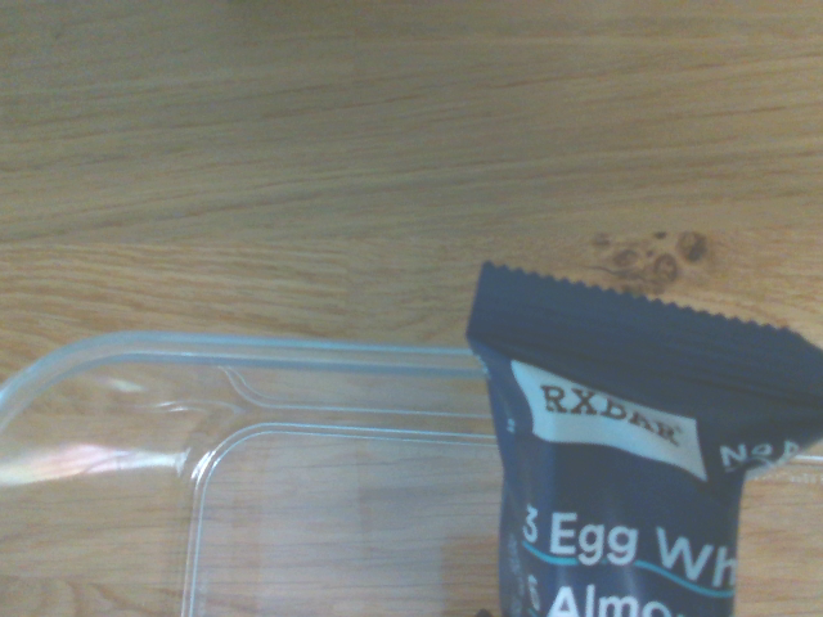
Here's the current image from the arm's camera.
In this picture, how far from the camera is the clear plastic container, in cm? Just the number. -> 23.3
